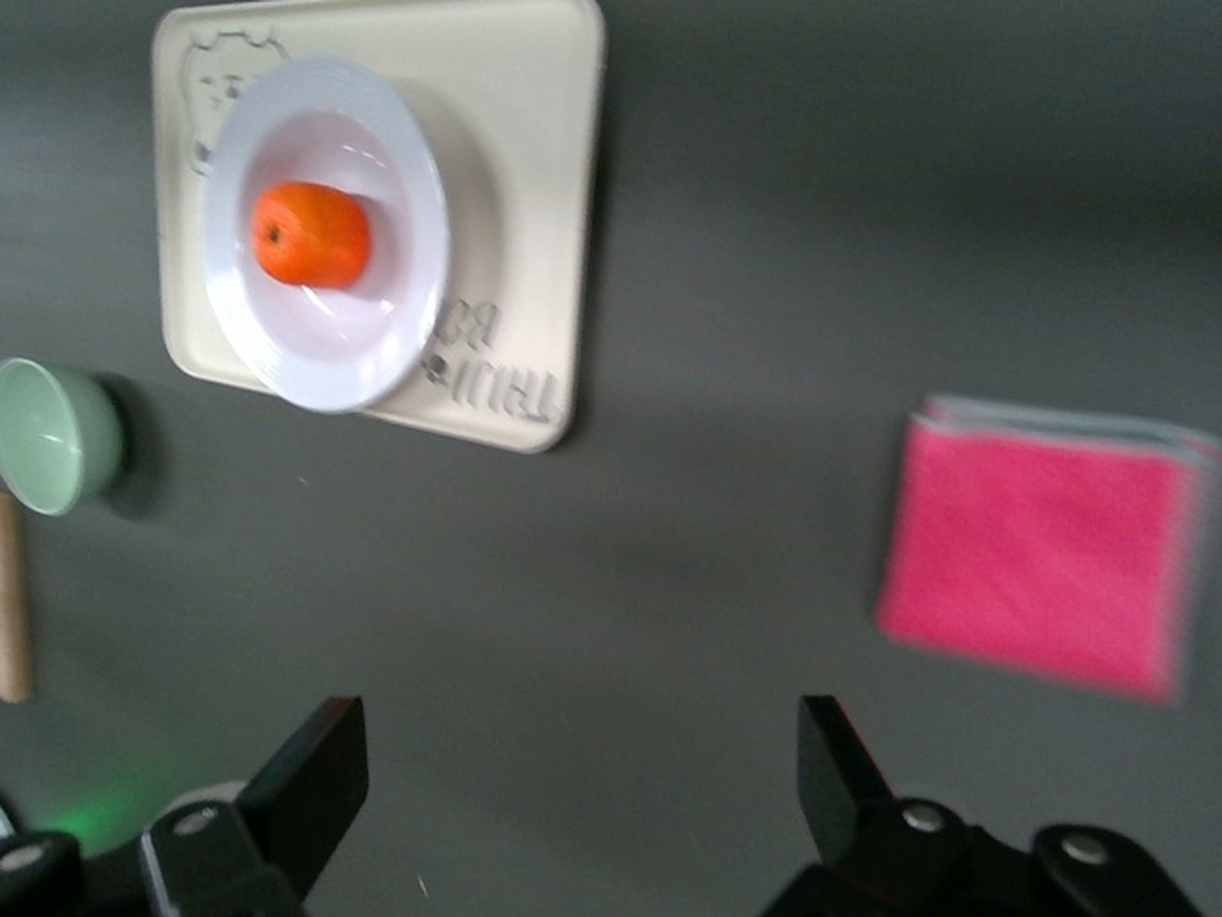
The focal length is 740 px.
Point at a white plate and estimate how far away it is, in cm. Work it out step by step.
Location: (319, 119)
Edge pixels: (320, 56), (333, 411)
Span in the image = √((333 − 320)² + (411 − 56)²) = 355 px
Actual span ≈ 23.4 cm
Distance from the camera = focal length × actual span ÷ span in the image = 740 × 23.4 ÷ 355 = 48.8 cm
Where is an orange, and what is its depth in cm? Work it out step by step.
Location: (308, 228)
Edge pixels: (251, 234), (369, 234)
Span in the image = 369 − 251 = 118 px
Actual span ≈ 7.1 cm
Distance from the camera = focal length × actual span ÷ span in the image = 740 × 7.1 ÷ 118 = 44.5 cm
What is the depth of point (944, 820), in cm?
10.2
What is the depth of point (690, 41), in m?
0.385
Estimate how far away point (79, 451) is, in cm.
61.1
